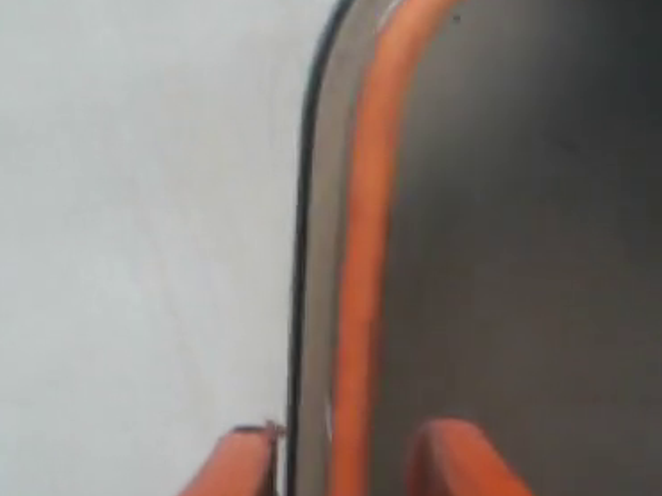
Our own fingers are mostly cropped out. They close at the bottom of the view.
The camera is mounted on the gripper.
The lid at (x=630, y=220): left or right of the hand?
Right
would 0.04 m of forward travel leave the gripper short of the lid at (x=630, y=220)
Yep
